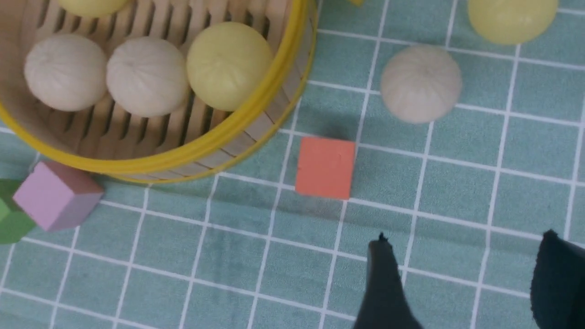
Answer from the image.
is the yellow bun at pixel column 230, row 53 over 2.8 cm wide Yep
